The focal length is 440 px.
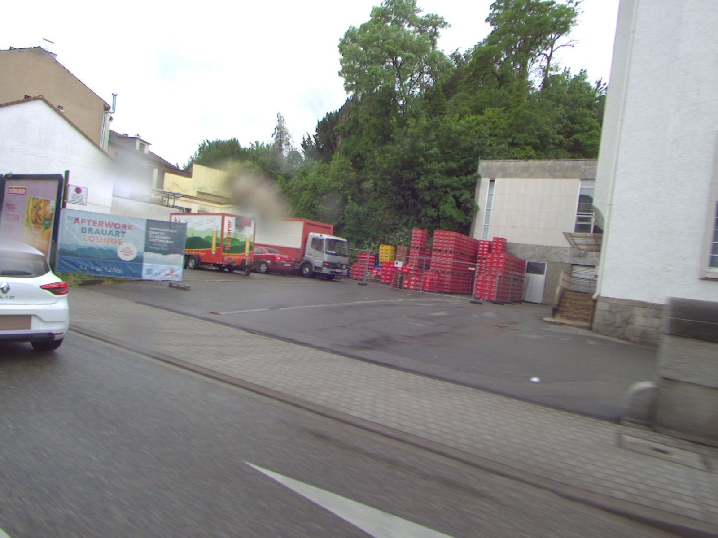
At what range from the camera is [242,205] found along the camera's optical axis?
51.0m

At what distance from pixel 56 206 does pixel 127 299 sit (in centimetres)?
404

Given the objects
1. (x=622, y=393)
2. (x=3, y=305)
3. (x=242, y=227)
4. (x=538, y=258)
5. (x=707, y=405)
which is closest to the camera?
(x=3, y=305)

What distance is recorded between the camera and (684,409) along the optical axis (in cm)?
526

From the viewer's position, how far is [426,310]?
53.6 feet

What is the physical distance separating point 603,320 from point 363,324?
8631 millimetres

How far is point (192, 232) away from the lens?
21424 millimetres

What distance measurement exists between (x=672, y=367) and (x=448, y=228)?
32966mm

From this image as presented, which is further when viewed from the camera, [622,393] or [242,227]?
[242,227]

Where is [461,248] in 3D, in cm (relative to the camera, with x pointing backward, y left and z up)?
(-3294, -757, 144)

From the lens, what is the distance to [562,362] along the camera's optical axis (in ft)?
29.6

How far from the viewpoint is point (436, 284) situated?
97.7 feet

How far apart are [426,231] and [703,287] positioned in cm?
2337

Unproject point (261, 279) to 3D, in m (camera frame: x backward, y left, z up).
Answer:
(-19.70, 4.35, -0.48)

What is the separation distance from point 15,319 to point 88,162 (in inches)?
1329

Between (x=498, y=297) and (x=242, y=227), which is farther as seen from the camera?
(x=498, y=297)

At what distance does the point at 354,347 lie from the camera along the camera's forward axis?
839 cm

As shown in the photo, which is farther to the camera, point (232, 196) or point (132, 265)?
point (232, 196)

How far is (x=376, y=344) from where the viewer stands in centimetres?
891

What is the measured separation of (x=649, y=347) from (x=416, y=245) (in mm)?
22763

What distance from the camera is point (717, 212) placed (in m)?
12.6

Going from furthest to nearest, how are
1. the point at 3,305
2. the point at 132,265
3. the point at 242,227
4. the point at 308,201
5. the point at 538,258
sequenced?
the point at 308,201
the point at 538,258
the point at 242,227
the point at 132,265
the point at 3,305

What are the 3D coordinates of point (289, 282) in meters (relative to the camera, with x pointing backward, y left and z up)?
(-20.50, 3.21, -0.61)
